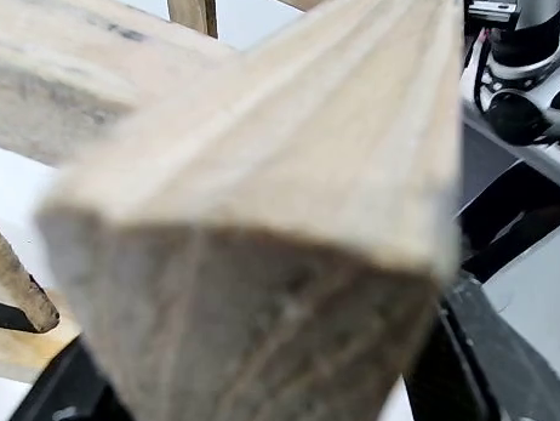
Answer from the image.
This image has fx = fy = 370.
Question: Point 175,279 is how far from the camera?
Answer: Point 175,279 sits about 4.4 centimetres away.

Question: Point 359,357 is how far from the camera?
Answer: Point 359,357 sits about 4.7 centimetres away.

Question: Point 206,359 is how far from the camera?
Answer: Point 206,359 sits about 4.8 centimetres away.

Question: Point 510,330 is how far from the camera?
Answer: Point 510,330 sits about 5.9 centimetres away.

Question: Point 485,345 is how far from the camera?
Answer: Point 485,345 sits about 5.6 centimetres away.

